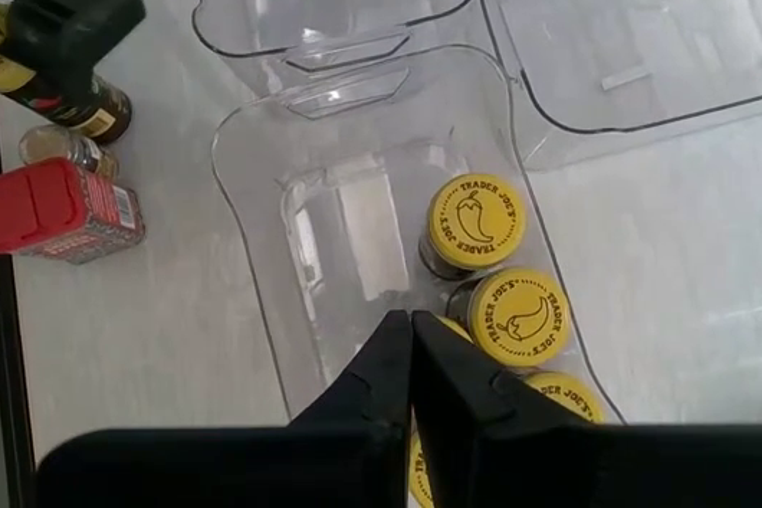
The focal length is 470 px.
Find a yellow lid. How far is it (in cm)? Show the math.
Location: (478, 213)
Edges: (429, 222), (525, 222)
Size in pixels = 525 - 429 = 96 px
True size ≈ 4.9 cm
Depth = focal length * true size / size in pixels = 470 * 4.9 / 96 = 24.0 cm
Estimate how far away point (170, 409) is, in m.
0.349
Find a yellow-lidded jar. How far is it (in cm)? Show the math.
Location: (559, 386)
Edges: (537, 373), (603, 412)
Size in pixels = sqrt((603 - 537)^2 + (412 - 373)^2) = 77 px
True size ≈ 3.6 cm
Depth = focal length * true size / size in pixels = 470 * 3.6 / 77 = 22.0 cm
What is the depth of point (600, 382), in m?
0.337
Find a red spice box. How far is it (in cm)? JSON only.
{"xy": [55, 213], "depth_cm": 28.3}
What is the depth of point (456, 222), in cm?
23.8
